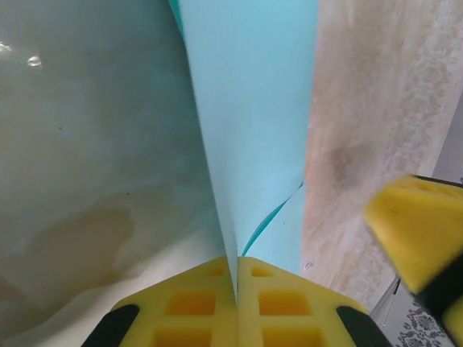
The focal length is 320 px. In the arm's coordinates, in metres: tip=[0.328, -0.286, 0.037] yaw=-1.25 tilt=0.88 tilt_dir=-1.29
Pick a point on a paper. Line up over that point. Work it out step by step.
Paper: pixel (249, 12)
Spot straight below the gripper: (190, 240)
Gap right in the picture ~ 0.027 m
Gap up in the picture ~ 0.069 m
Picture right, in the arm's axes = (cos(yaw), sin(yaw)) = (cos(-1.25), sin(-1.25)) = (0.315, -0.949)
Picture up, in the arm's axes = (-sin(yaw), cos(yaw)) = (0.949, 0.315)
Move = gap right * picture right + gap up * picture up = 0.027 * (0.315, -0.949) + 0.069 * (0.949, 0.315) = (0.074, -0.004) m
New position = tip + move = (0.328, -0.286) + (0.074, -0.004) = (0.402, -0.290) m
Length of the move = sqrt(0.074**2 + (-0.004)**2) = 0.074 m
Already lined up (within 0.02 m)? 0.074 >= 0.02, so no
